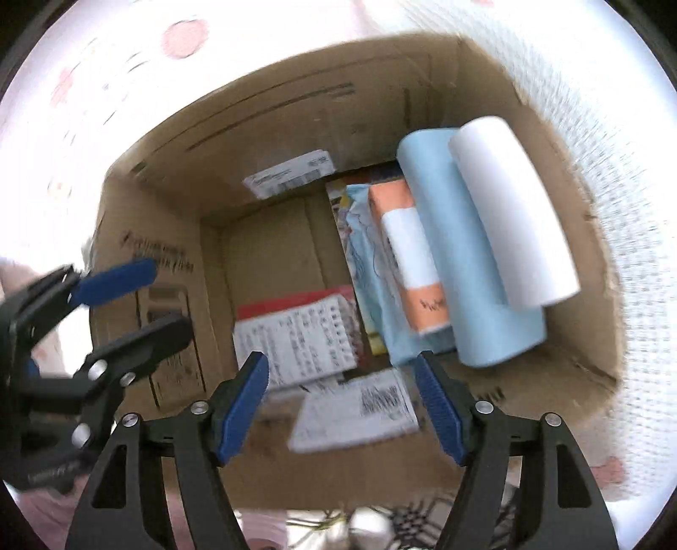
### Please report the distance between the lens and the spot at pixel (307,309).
The depth of the spot at pixel (307,309) is 267 mm.

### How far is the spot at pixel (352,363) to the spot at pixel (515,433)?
A straight line from the spot at pixel (352,363) to the spot at pixel (515,433) would be 186 mm long.

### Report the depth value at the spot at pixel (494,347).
Relative to the camera, the spot at pixel (494,347) sits at a depth of 132 mm.

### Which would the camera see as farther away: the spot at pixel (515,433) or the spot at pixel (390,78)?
Comparing the spot at pixel (390,78) and the spot at pixel (515,433), the more distant object is the spot at pixel (390,78).

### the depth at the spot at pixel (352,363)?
From the lens, the spot at pixel (352,363) is about 238 mm away.

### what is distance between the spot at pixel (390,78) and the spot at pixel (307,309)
The vector from the spot at pixel (390,78) to the spot at pixel (307,309) has a length of 223 mm.

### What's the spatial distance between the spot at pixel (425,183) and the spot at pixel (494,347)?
The straight-line distance between the spot at pixel (425,183) and the spot at pixel (494,347) is 111 mm.

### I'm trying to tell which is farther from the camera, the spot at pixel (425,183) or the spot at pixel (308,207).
Of the spot at pixel (425,183) and the spot at pixel (308,207), the more remote from the camera is the spot at pixel (308,207).

